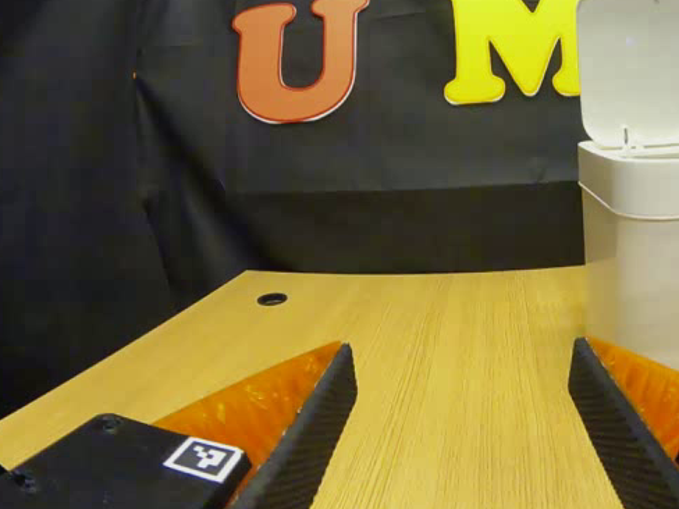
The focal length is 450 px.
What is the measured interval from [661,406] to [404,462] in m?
0.31

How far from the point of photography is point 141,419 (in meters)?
0.44

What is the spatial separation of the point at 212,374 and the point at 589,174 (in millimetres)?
499

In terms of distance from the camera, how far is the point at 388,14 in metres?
0.71

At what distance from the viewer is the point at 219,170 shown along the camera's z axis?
872mm

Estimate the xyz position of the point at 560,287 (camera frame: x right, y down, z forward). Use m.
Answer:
(0.342, 0.070, 0.643)

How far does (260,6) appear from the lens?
77.0 cm

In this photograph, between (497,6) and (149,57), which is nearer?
(497,6)

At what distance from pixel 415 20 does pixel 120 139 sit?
67.1 cm

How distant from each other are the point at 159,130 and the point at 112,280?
0.37 meters

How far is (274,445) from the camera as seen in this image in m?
0.10

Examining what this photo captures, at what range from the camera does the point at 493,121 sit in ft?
2.31

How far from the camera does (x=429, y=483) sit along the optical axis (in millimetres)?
327

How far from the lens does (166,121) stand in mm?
873

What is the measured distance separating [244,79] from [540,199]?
0.63 metres

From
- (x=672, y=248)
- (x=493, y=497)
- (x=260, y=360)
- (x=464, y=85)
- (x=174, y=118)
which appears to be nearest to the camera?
(x=672, y=248)

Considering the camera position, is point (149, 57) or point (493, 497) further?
point (149, 57)

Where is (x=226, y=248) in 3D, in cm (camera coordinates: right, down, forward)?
(-24.3, -0.7, 93.2)

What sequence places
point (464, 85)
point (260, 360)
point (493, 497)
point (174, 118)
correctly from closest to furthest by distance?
point (493, 497)
point (260, 360)
point (464, 85)
point (174, 118)

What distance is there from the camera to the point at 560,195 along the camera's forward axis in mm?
697

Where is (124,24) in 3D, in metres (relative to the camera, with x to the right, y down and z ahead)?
(-0.526, -0.521, 0.789)

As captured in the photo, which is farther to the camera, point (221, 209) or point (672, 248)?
point (221, 209)

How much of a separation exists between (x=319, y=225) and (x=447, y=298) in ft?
0.98
